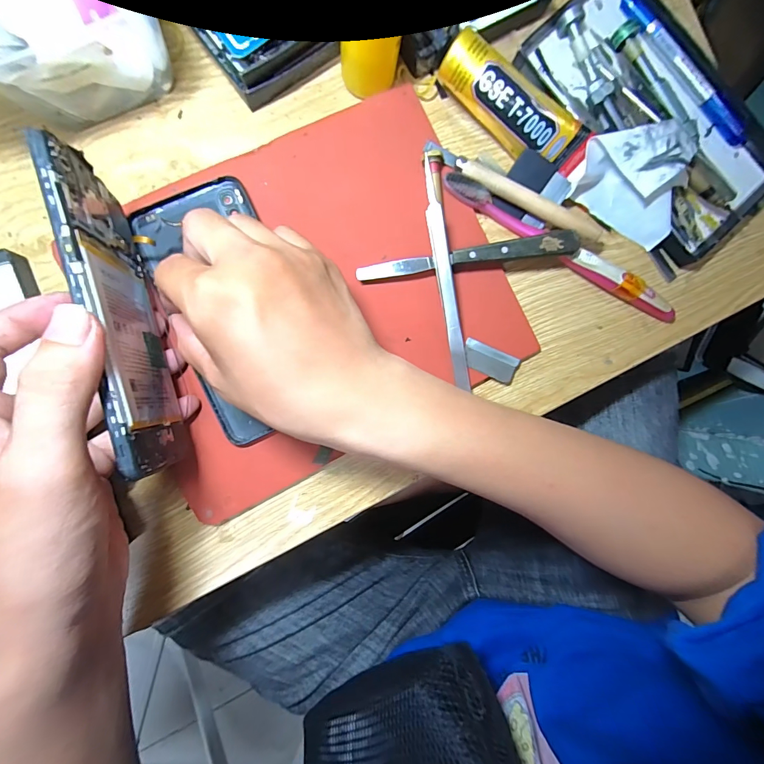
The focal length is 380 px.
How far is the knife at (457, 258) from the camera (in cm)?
25.1
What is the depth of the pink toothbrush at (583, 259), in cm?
26.3
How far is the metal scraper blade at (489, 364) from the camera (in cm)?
26.3
